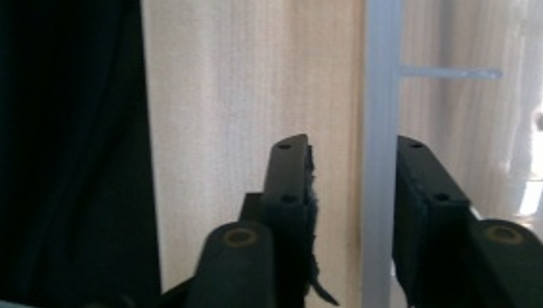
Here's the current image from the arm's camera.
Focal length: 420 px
Tell me the depth offset from pixel (499, 62) to pixel (41, 165).
1. 80 millimetres
2. 131 millimetres
1
Where along the depth axis is pixel (152, 94), counting from the camera?
1. 96 millimetres
2. 173 millimetres
2
Give the 3D distance separating pixel (257, 152) and pixel (41, 165).
1. 126 millimetres
2. 63 millimetres
1
What margin of depth does pixel (257, 152) have over pixel (475, 228)?
1. 58 millimetres
2. 181 millimetres
3. 103 millimetres
3
Estimate the real-world distance between pixel (499, 62) and pixel (473, 90). [millimeters]
14 millimetres
Is pixel (293, 48) less than 76 millimetres from the camera?
1. Yes
2. No
2
Give an estimate of the distance between pixel (152, 94) and pixel (293, 48).
1. 39 millimetres
2. 60 millimetres
2
